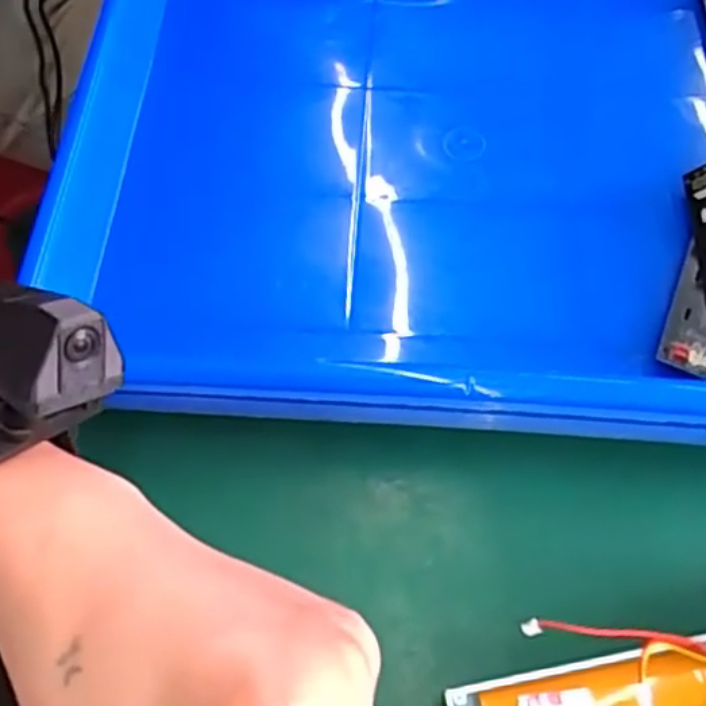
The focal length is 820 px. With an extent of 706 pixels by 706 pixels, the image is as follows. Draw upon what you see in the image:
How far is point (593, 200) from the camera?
1.110 feet

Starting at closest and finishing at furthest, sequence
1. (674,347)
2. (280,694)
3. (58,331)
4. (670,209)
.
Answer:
(280,694), (58,331), (674,347), (670,209)

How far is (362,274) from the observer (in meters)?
0.322

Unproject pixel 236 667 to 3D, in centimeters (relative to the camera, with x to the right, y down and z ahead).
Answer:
(-2.6, 6.7, 19.1)

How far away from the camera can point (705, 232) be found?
32.0 centimetres

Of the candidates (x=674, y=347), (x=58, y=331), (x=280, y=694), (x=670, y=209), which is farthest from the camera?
(x=670, y=209)

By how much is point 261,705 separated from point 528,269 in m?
0.202

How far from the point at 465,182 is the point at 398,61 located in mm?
94

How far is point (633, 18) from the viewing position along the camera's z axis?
1.288ft

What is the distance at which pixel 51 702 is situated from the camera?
203 mm

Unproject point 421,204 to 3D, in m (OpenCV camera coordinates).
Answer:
(0.029, -0.063, 0.341)

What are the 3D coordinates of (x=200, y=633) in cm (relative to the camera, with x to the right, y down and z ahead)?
(-3.6, 6.4, 20.2)

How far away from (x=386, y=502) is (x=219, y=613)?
0.392 ft

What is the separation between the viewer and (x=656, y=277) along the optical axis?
321mm

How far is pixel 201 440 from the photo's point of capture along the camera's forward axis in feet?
1.053

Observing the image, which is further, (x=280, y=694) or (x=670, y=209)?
(x=670, y=209)

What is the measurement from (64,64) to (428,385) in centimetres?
49.4

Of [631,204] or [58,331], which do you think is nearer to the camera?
[58,331]

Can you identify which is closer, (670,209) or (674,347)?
(674,347)

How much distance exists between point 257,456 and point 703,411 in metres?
0.159

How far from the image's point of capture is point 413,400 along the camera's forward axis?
284 millimetres

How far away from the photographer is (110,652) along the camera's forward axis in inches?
7.91

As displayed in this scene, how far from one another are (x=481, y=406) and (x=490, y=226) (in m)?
0.087
